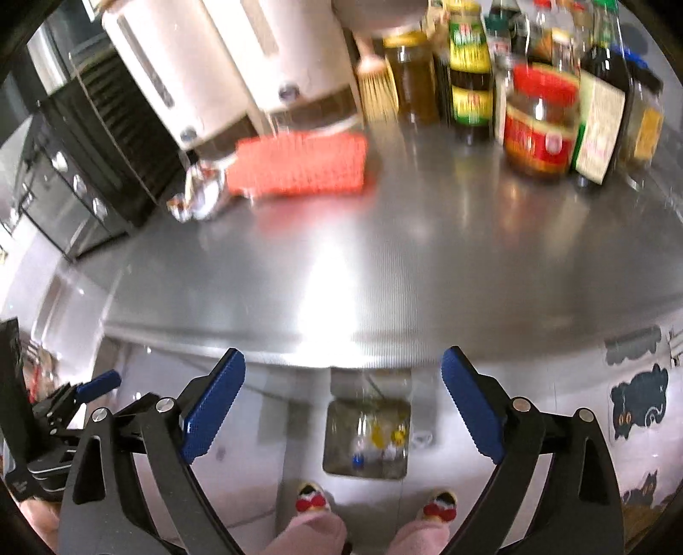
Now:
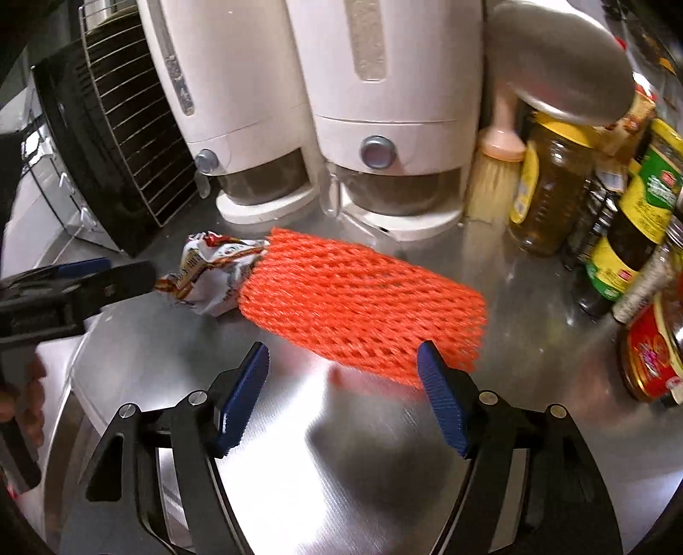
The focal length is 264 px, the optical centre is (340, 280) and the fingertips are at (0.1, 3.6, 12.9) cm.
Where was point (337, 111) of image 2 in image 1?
[259, 79]
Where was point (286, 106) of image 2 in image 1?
[231, 88]
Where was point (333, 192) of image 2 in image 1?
[274, 134]
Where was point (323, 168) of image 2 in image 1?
[264, 121]
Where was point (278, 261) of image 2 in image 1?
[244, 157]
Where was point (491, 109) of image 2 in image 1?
[358, 52]
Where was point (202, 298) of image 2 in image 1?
[203, 204]
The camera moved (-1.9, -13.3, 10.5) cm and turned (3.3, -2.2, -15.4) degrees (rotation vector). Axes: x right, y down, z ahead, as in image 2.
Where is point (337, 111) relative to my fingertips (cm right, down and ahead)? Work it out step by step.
Same point in image 1: (259, 79)
Lens distortion: too large to triangulate
Depth by eye: about 16.5 cm
Right of the camera: about -0.2 cm
Down from the camera: about -12.4 cm
From the fingertips = (right, down, depth) - fingertips = (-0.2, -12.4, 16.5) - (0.1, 3.6, 12.9) = (-0.3, -16.0, 3.6) cm
Between the fingers? no
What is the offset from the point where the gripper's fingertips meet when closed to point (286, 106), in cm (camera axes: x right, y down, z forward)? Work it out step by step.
Same point in image 1: (231, 88)
Lens distortion: too large to triangulate
Depth by eye: about 21.0 cm
Right of the camera: about -5.2 cm
Down from the camera: about -16.7 cm
From the fingertips = (right, down, depth) - fingertips = (-5.2, -16.7, 21.0) - (0.1, 3.6, 12.9) = (-5.3, -20.3, 8.1) cm
Between the fingers? no
